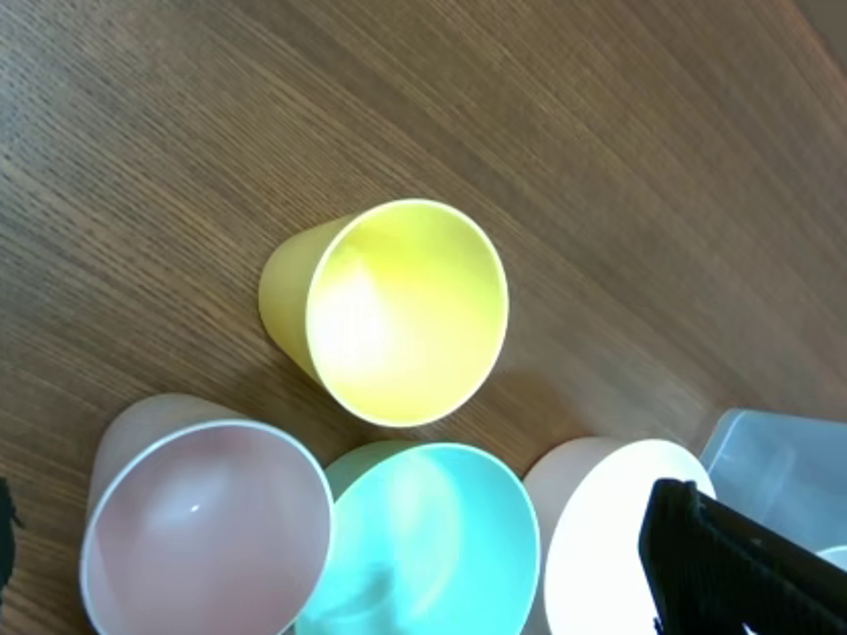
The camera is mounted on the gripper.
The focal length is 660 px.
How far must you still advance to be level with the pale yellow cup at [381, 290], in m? About 0.185 m.
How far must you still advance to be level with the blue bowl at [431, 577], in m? About 0.156 m.
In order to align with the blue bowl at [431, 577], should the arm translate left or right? Right.
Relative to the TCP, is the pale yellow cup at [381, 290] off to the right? Yes.
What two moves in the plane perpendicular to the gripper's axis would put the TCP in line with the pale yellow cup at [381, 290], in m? 0.022 m right, 0.059 m down.
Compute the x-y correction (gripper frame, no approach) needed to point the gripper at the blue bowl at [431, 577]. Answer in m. 0.051 m right, 0.204 m down.
